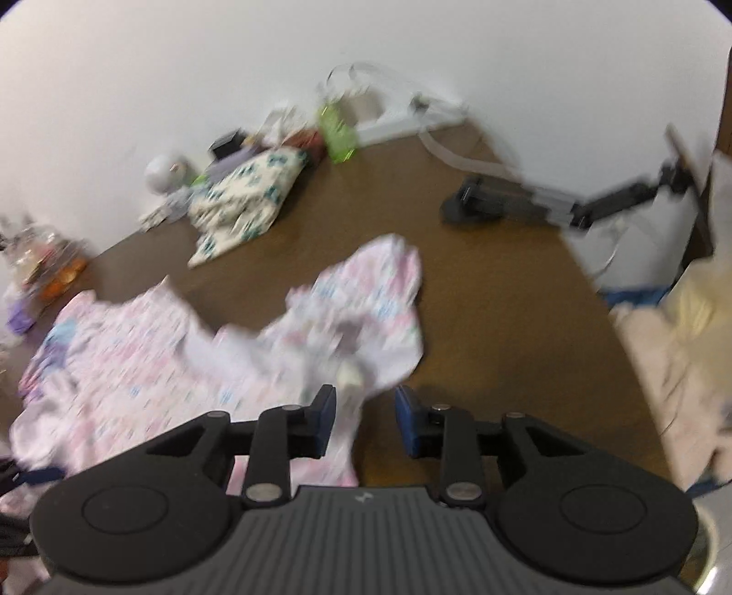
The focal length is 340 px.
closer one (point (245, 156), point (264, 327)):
Point (264, 327).
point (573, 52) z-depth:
14.5 inches.
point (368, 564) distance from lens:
1.6 inches.
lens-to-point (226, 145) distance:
19.7 inches.
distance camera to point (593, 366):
6.2 inches.
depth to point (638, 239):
24.9 inches.
